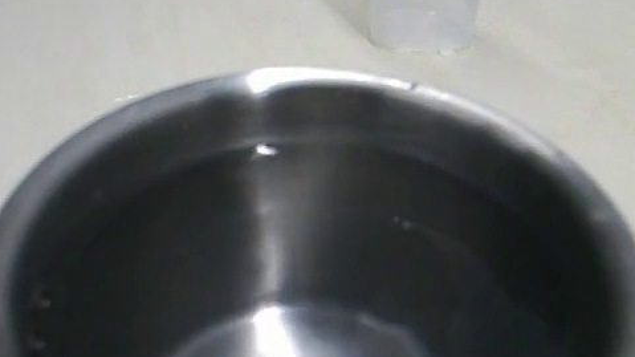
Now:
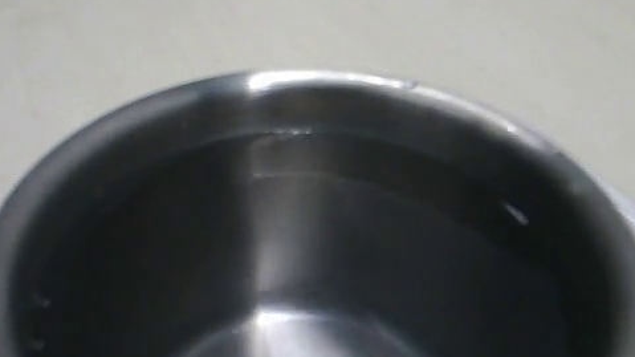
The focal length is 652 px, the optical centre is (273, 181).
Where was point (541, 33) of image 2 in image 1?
out of view
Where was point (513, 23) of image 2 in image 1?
out of view
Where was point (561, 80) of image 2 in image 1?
out of view
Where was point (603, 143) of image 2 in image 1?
out of view
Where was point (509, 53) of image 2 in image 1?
out of view
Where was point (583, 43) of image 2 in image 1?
out of view
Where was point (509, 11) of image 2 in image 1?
out of view
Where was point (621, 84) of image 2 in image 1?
out of view
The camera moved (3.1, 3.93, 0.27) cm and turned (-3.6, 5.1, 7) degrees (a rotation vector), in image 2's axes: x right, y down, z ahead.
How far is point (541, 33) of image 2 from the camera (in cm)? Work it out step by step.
In image 1: out of view, so can't triangulate
Estimated depth ≈ 28.6 cm
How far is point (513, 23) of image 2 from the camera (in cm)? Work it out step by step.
In image 1: out of view, so can't triangulate
Estimated depth ≈ 29.3 cm
